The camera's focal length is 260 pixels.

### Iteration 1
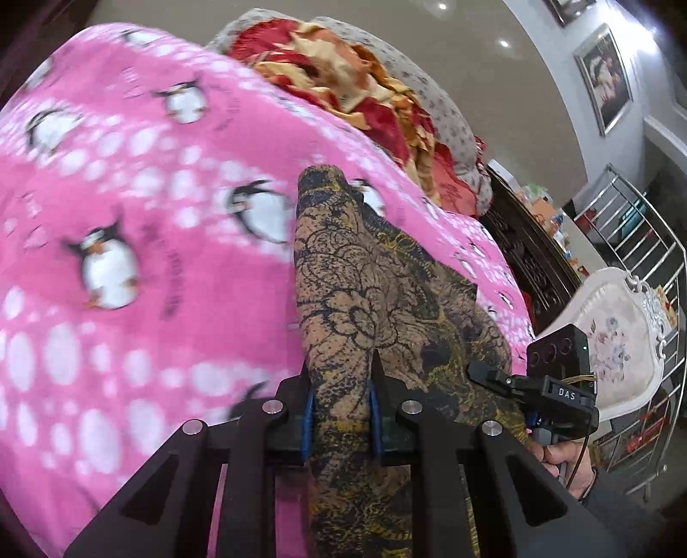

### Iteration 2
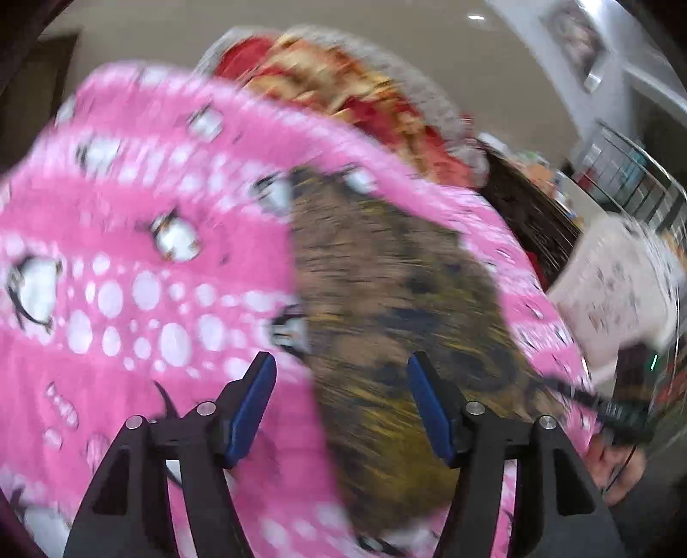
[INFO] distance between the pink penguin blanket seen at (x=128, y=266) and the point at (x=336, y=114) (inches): 17.1
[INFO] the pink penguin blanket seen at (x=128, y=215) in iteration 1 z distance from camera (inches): 4.1
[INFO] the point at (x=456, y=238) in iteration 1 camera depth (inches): 18.2
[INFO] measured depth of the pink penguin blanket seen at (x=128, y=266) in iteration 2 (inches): 4.8
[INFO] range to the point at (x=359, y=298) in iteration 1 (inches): 4.7
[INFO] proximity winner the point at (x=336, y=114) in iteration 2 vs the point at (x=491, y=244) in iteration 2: point at (x=336, y=114) in iteration 2
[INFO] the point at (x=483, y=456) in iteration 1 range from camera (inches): 2.2
